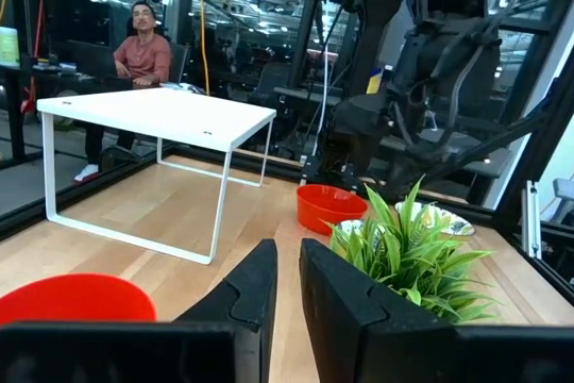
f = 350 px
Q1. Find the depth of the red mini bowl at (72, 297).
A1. around 28.2 cm

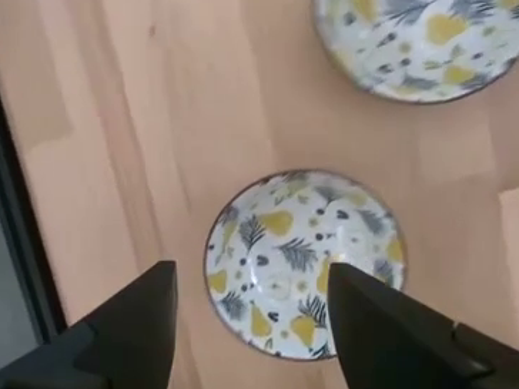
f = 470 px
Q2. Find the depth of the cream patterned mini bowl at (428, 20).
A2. around 29.2 cm

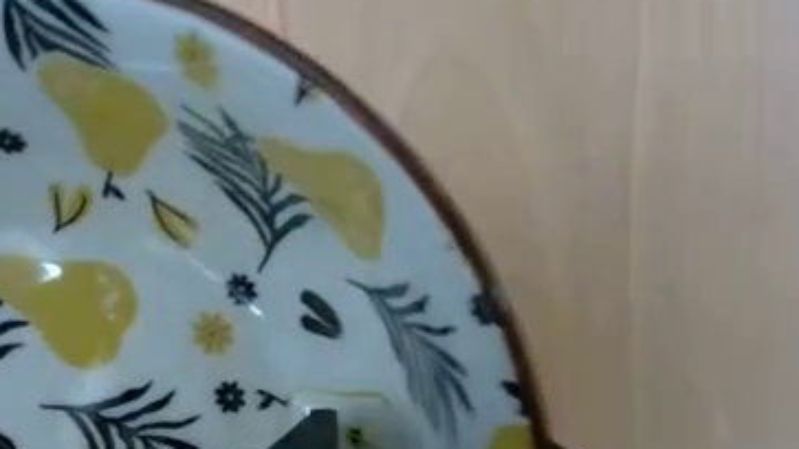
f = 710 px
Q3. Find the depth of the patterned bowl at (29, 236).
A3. around 11.7 cm

